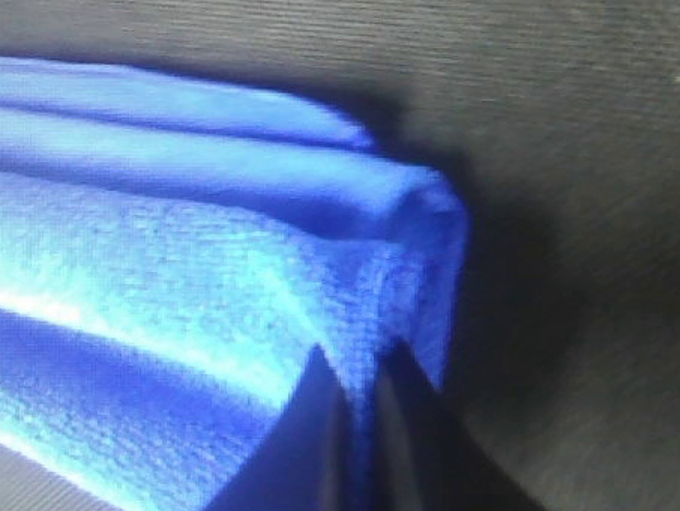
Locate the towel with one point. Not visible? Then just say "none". (141, 277)
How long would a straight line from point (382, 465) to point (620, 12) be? Between point (382, 465) and point (620, 12), the distance is 8.1 cm.
